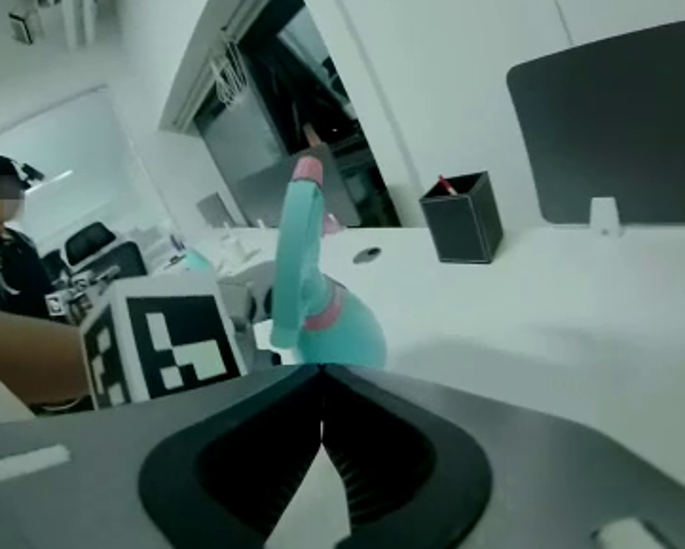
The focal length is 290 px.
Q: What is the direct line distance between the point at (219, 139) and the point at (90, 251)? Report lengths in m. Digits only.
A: 1.244
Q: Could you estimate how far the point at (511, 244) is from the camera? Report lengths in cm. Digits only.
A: 41.6
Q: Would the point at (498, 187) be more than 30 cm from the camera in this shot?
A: Yes
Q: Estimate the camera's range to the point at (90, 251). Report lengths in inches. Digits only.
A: 55.1
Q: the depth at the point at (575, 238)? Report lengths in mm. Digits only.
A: 351
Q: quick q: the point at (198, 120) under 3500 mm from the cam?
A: Yes
